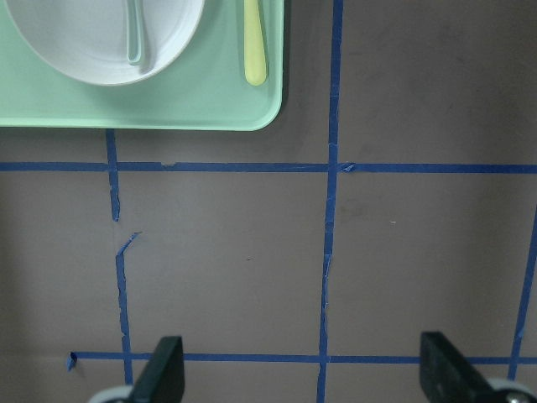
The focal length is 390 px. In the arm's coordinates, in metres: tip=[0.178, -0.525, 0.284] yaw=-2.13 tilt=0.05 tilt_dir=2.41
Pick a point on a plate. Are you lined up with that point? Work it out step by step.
Plate: pixel (79, 35)
Spot straight below the gripper: (284, 214)
Offset right in the image ~ -0.208 m
Offset up in the image ~ 0.194 m
Image right, in the arm's axes = (cos(yaw), sin(yaw)) = (cos(-2.13), sin(-2.13)) = (-0.531, -0.848)
Image up, in the arm's axes = (-sin(yaw), cos(yaw)) = (0.848, -0.531)
Move = offset right * image right + offset up * image up = -0.208 * (-0.531, -0.848) + 0.194 * (0.848, -0.531) = (0.275, 0.073) m
New position = tip + move = (0.178, -0.525) + (0.275, 0.073) = (0.453, -0.452) m
Length of the move = sqrt(0.275**2 + 0.073**2) = 0.285 m
Lined up (within 0.02 m)? 0.285 >= 0.02, so no
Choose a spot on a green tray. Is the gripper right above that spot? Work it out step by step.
Green tray: pixel (202, 92)
Spot straight below the gripper: (284, 214)
Offset right in the image ~ -0.085 m
Offset up in the image ~ 0.136 m
Image right, in the arm's axes = (cos(yaw), sin(yaw)) = (cos(-2.13), sin(-2.13)) = (-0.531, -0.848)
Image up, in the arm's axes = (-sin(yaw), cos(yaw)) = (0.848, -0.531)
Move = offset right * image right + offset up * image up = -0.085 * (-0.531, -0.848) + 0.136 * (0.848, -0.531) = (0.160, 0.000) m
New position = tip + move = (0.178, -0.525) + (0.160, 0.000) = (0.338, -0.525) m
Length of the move = sqrt(0.160**2 + 0.000**2) = 0.160 m
Lined up (within 0.02 m)? 0.160 >= 0.02, so no
